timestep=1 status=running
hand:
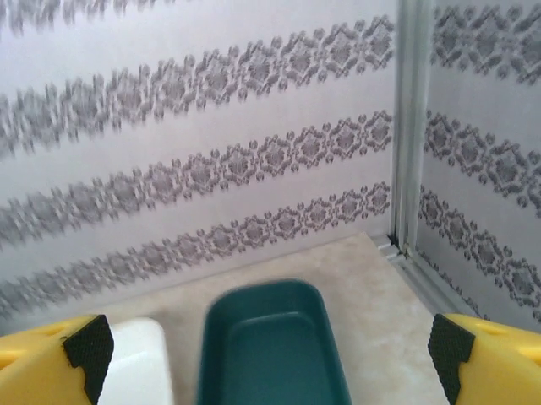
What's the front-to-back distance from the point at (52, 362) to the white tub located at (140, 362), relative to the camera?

41.4 cm more distance.

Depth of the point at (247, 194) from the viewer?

It's 55.5 cm away.

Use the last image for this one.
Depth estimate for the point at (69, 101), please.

Estimated at 42.6 cm.

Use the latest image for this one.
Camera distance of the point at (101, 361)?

Its depth is about 8.8 cm.

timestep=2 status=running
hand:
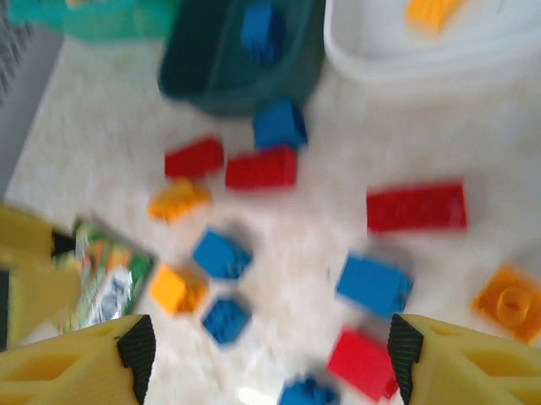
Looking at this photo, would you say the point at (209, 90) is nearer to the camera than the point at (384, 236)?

No.

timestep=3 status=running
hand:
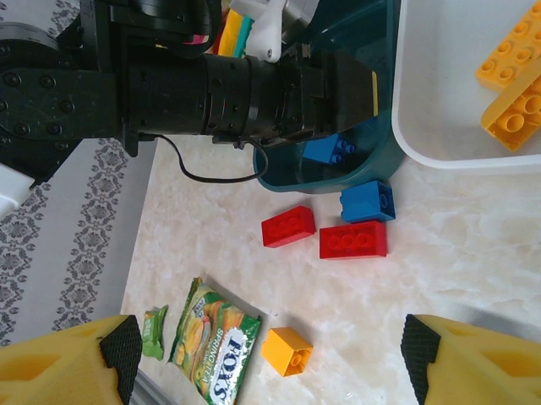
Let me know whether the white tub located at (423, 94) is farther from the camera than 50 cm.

No.

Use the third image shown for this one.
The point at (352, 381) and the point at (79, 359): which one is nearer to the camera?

I'd say the point at (79, 359).

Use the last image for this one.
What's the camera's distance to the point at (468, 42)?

Approximately 29.7 cm.

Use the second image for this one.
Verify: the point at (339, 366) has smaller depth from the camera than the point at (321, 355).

Yes.

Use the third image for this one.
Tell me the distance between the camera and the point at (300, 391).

The point at (300, 391) sits about 34.9 cm away.

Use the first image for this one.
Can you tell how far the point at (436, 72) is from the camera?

45.8 cm or so.

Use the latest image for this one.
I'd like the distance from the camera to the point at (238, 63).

Roughly 22.7 cm.

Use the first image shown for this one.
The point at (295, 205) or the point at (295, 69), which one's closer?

I'd say the point at (295, 69).

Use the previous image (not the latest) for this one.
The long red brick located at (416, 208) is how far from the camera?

It's roughly 22.7 cm from the lens.

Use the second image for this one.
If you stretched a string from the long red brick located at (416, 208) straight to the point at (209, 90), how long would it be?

approx 26.8 cm

